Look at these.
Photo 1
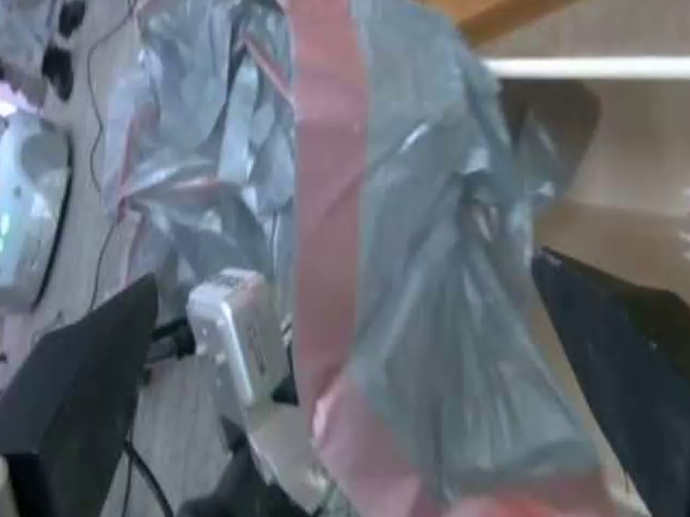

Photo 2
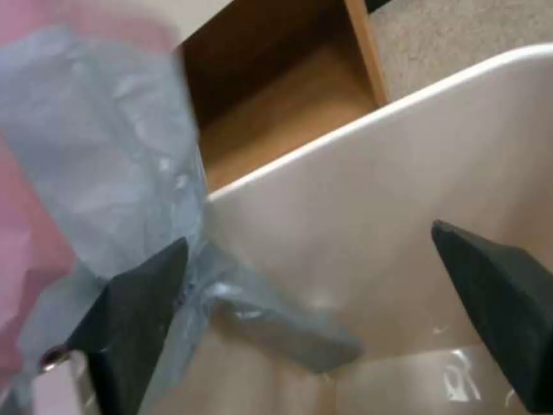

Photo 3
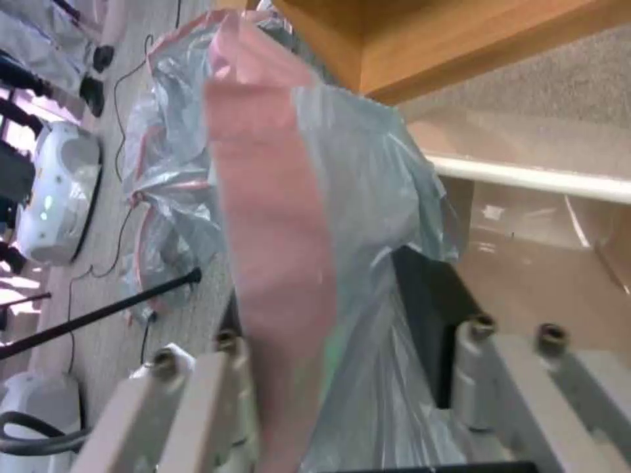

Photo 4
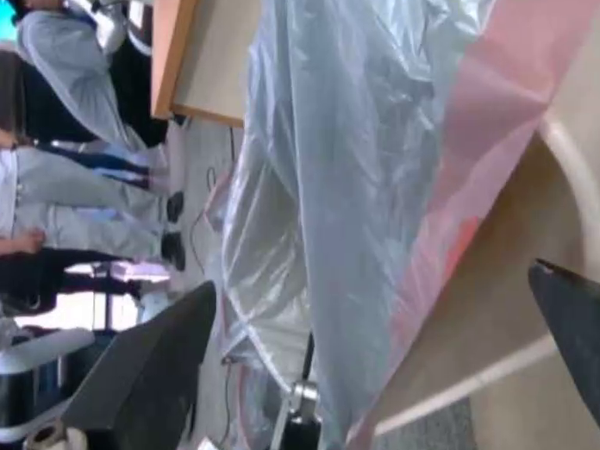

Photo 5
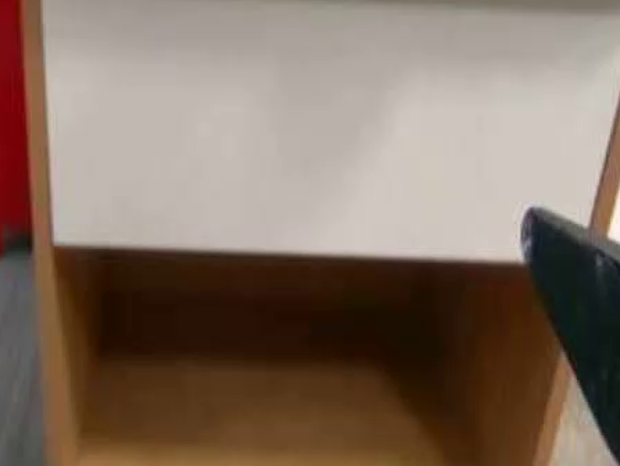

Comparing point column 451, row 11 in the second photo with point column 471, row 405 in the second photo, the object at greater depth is point column 451, row 11 in the second photo.
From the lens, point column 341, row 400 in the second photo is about 15.1in away.
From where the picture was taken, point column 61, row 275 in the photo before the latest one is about 89.4in away.
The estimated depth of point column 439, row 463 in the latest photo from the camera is 26.7in.
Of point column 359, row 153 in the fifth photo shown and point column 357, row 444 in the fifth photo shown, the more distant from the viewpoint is point column 357, row 444 in the fifth photo shown.
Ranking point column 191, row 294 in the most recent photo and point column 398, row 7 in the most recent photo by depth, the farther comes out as point column 191, row 294 in the most recent photo.
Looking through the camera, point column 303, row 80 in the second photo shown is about 23.6in away.
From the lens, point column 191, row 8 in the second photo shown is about 14.4in away.
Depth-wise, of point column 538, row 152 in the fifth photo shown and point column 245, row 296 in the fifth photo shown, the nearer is point column 538, row 152 in the fifth photo shown.
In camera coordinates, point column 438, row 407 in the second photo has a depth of 12.8in.
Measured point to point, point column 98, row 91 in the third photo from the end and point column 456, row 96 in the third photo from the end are 83.8in apart.
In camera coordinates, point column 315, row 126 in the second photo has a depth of 20.8in.
